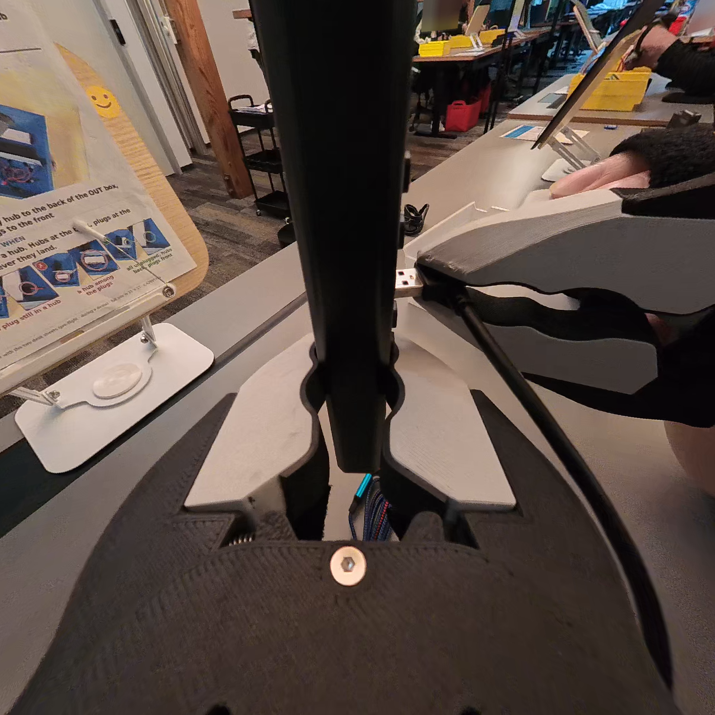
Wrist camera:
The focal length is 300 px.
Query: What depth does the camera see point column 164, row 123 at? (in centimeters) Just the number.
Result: 314.6
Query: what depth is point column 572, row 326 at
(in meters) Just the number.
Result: 0.108
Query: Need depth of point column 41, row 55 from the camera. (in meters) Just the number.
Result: 0.251
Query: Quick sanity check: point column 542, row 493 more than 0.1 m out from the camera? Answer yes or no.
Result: No.
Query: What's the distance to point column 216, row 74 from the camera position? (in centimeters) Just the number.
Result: 224.0
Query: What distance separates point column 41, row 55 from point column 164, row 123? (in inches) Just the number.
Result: 159.0
